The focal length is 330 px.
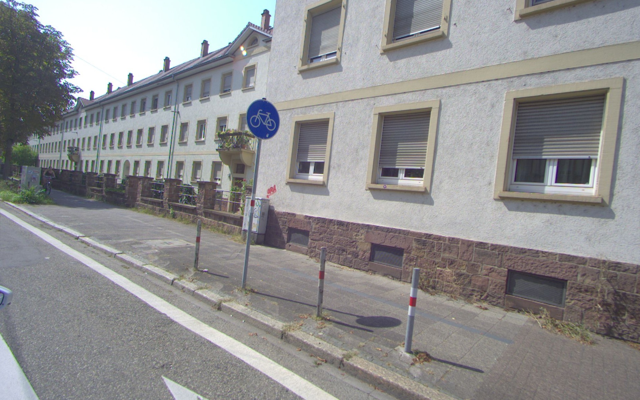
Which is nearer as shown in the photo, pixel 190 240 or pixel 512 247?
pixel 512 247

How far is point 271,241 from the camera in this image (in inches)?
370

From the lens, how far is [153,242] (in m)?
8.16

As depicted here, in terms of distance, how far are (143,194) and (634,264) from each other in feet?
56.5

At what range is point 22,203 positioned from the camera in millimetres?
13792

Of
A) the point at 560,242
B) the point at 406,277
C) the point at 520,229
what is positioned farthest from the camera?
the point at 406,277

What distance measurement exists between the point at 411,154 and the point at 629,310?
13.7 feet

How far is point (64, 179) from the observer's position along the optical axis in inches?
1042

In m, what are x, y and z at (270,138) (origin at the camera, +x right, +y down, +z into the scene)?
(-0.81, -1.07, 5.23)

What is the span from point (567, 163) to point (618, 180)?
817 millimetres

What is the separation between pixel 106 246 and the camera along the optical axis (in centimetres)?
756

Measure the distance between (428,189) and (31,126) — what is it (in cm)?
2250

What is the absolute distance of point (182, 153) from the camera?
26.1 m

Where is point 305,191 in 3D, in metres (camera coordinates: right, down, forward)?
(-0.41, -0.44, 8.72)

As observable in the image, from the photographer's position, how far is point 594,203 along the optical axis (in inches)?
192

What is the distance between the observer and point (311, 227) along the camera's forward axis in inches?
331

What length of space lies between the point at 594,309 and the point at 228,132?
18846 millimetres

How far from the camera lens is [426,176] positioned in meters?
6.58

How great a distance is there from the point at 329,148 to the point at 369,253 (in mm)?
2730

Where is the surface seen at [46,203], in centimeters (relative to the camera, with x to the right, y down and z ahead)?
(-1219, -23, 1458)

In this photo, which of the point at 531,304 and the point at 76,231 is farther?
the point at 76,231

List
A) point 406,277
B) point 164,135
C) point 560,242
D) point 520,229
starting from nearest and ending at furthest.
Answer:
point 560,242
point 520,229
point 406,277
point 164,135
